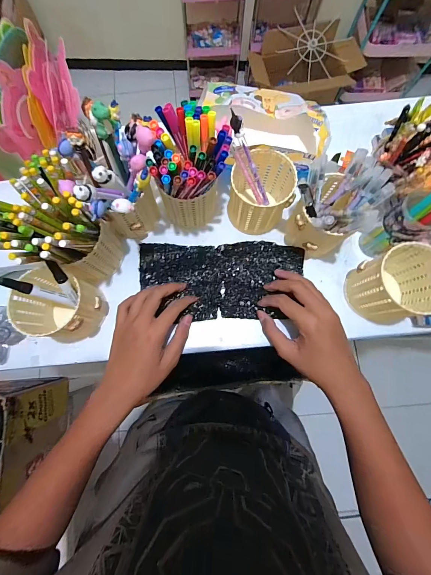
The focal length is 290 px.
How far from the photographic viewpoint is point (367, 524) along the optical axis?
15.78 inches

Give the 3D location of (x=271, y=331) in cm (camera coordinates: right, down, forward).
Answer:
(7.5, 5.8, 40.6)

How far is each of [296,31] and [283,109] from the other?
1320 mm

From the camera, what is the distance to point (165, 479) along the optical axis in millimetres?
372

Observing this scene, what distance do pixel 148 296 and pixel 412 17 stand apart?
1.937 m

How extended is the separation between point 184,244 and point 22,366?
293 millimetres

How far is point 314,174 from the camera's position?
0.346 m

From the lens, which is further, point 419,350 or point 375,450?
point 419,350

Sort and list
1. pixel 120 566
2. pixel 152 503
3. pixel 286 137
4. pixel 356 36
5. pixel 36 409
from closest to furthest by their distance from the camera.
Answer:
pixel 120 566 < pixel 152 503 < pixel 286 137 < pixel 36 409 < pixel 356 36

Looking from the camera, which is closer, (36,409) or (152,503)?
(152,503)

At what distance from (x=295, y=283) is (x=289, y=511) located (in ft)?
0.911

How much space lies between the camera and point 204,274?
1.438ft

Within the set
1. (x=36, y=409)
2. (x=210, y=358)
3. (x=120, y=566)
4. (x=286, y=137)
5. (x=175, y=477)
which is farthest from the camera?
(x=210, y=358)

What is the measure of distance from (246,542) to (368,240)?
403 mm

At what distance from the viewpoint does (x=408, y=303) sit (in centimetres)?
42.7

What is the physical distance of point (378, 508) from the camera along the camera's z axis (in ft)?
1.253

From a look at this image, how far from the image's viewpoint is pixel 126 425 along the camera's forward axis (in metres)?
0.627

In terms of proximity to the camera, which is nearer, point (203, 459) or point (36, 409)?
point (203, 459)

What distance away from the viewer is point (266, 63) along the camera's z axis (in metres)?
1.389

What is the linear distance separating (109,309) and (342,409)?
340 millimetres

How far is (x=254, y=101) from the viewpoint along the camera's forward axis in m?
0.414

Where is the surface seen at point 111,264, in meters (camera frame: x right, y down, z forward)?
(-0.157, -0.036, 0.421)

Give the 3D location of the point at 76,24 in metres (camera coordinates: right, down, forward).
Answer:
(-0.796, -1.510, 1.491)
